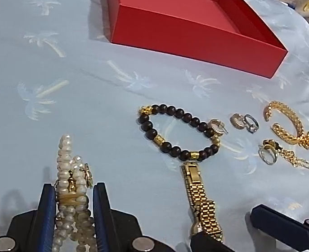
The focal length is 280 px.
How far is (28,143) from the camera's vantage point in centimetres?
17.7

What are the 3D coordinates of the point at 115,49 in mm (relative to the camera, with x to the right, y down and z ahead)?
(-40, -83, 292)

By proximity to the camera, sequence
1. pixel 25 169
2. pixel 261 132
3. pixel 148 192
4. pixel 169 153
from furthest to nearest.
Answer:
1. pixel 261 132
2. pixel 169 153
3. pixel 148 192
4. pixel 25 169

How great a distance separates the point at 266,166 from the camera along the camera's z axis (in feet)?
0.810

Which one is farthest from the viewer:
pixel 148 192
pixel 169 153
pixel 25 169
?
pixel 169 153

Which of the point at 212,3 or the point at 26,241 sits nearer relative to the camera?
the point at 26,241

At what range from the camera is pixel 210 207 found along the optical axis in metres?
0.187

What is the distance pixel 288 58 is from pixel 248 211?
368mm

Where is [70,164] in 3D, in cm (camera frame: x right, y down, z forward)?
(-4.0, 1.9, 12.8)

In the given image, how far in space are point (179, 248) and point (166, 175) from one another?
2.17 inches

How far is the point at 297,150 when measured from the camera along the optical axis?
28.5 centimetres

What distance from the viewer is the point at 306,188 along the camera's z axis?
0.249m

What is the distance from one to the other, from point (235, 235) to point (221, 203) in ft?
0.088

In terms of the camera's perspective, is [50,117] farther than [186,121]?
No

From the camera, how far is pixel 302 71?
45.1cm

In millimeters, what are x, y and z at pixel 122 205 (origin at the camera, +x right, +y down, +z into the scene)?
(-19, 51, 173)

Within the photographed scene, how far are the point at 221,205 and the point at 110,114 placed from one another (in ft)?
0.371

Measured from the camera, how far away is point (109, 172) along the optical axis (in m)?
0.186

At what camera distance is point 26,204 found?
14.9cm

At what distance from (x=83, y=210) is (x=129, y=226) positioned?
0.106 ft

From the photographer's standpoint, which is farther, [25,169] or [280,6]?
[280,6]

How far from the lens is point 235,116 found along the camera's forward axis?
0.278 metres
